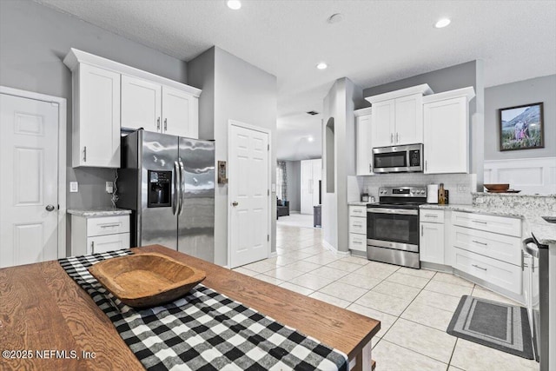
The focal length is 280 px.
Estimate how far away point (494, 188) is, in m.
3.612
